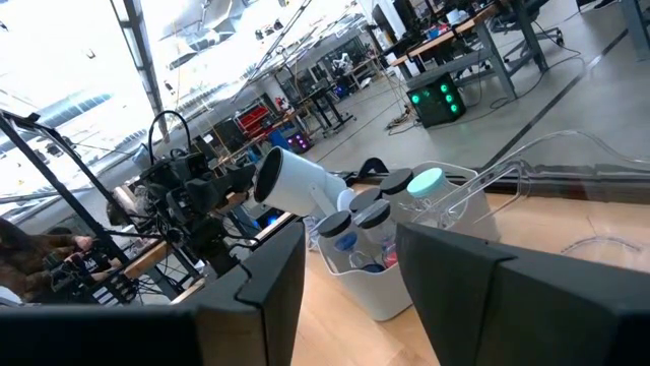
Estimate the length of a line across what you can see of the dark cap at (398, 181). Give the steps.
Actual size ≈ 4.3 cm
Edge pixels: (381, 190), (412, 174)
Size in the image = √((412 − 381)² + (190 − 174)²) = 35 px
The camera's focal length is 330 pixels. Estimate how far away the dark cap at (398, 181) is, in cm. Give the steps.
Distance from the camera = focal length × actual size / size in the image = 330 × 4.3 / 35 = 40.5 cm
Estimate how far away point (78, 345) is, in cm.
3.5
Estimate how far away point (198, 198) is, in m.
0.556
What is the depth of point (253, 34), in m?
4.409
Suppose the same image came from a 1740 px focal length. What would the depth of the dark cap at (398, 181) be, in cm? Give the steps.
Distance from the camera = focal length × actual size / size in the image = 1740 × 4.3 / 35 = 213.8 cm
